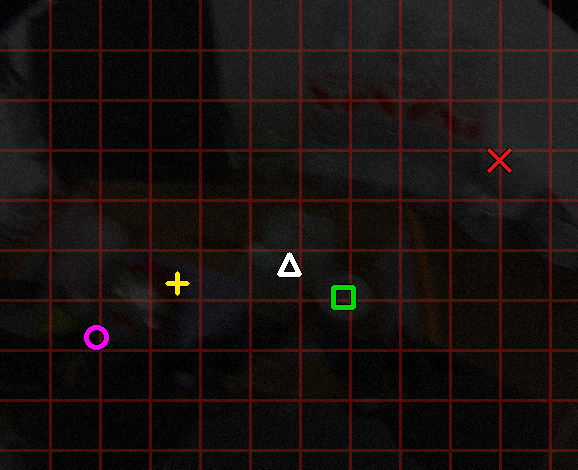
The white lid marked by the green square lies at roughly 8 in from the camera.
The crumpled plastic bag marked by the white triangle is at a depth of 7 in.
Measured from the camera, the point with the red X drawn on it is 8 in away.
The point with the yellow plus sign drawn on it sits 8 in from the camera.
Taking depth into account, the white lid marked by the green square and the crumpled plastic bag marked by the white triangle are 2 in apart.
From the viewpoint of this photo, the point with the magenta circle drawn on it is 7 in away.
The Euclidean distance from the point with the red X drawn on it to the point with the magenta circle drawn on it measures 16 in.
